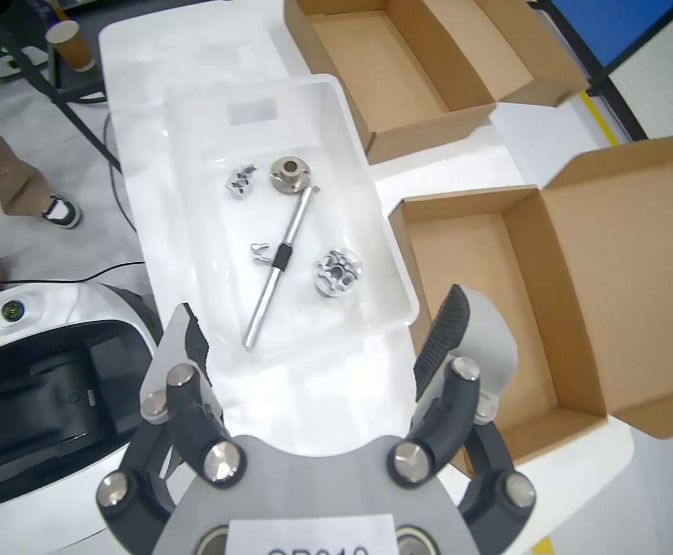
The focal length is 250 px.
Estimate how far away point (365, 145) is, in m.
0.334
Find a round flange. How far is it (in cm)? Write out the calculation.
Pixel: (291, 174)
Edges: (269, 175), (310, 175)
Apparent size = 310 - 269 = 41 px
True size ≈ 5.5 cm
Distance = focal length · true size / apparent size = 250 · 5.5 / 41 = 33.5 cm
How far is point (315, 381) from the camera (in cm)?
30.5
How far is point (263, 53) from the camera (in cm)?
39.6
